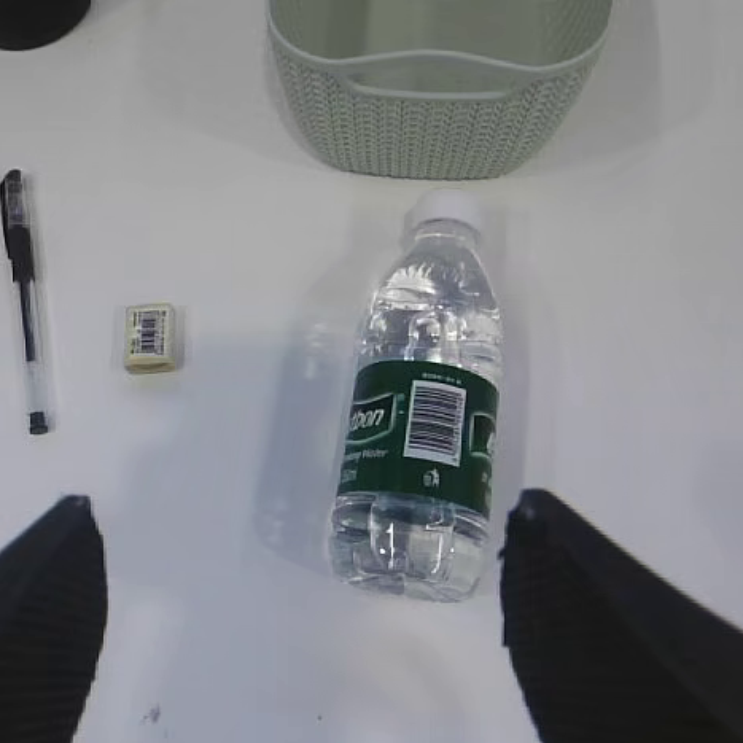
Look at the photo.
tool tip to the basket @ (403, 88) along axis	24.9 centimetres
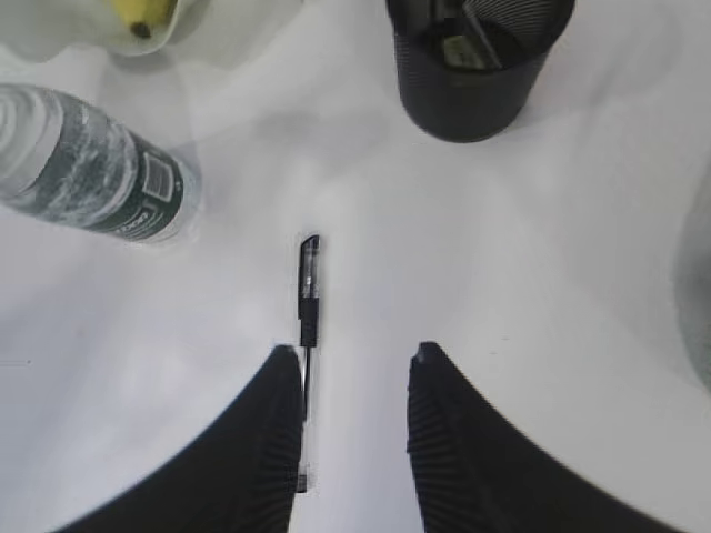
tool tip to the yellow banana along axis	25.2 centimetres
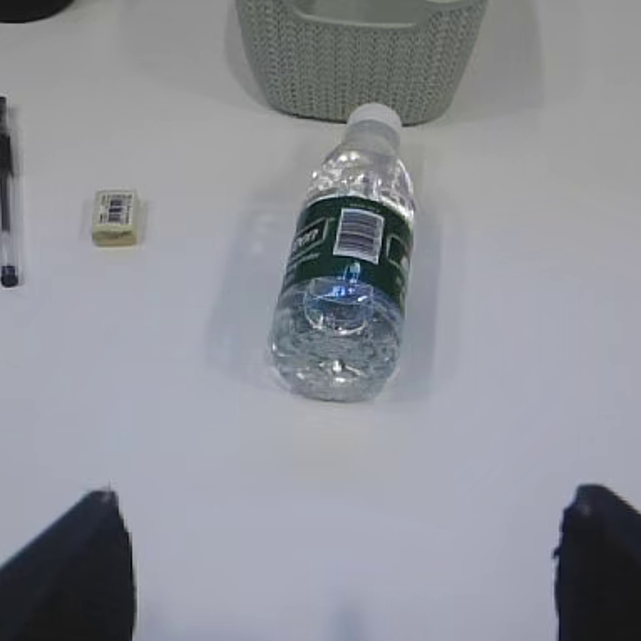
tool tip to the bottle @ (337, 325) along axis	22.7 centimetres
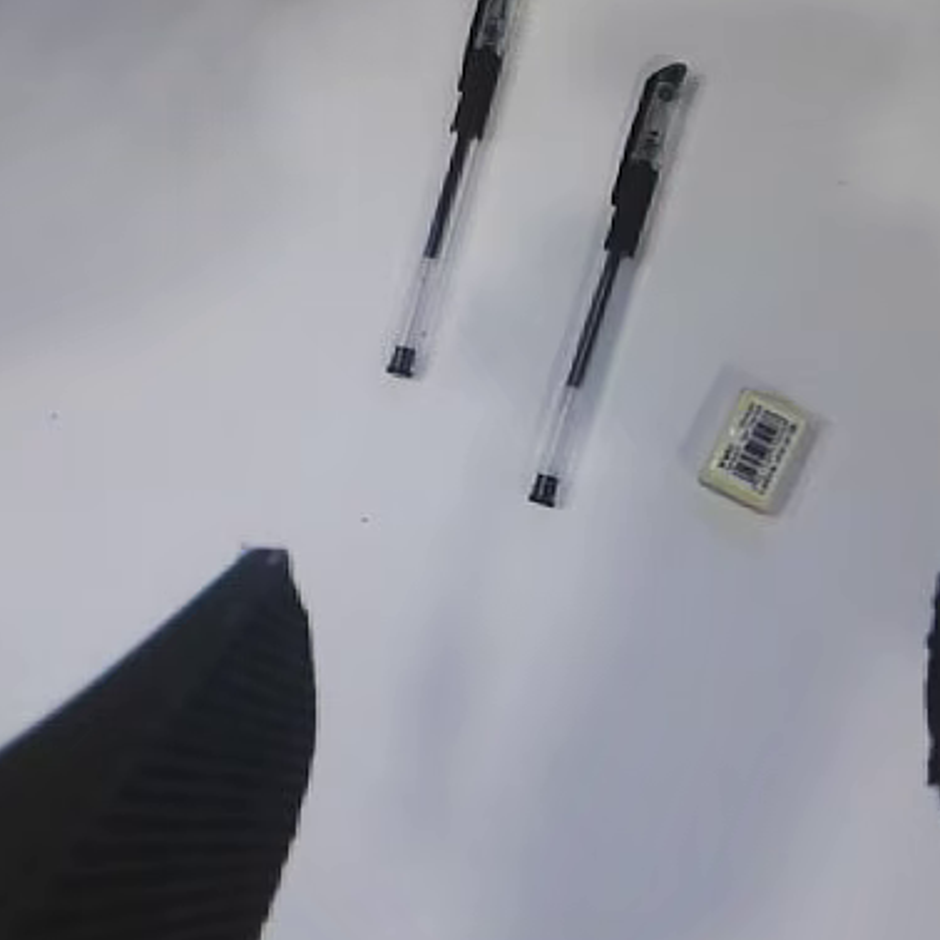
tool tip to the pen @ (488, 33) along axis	31.2 centimetres
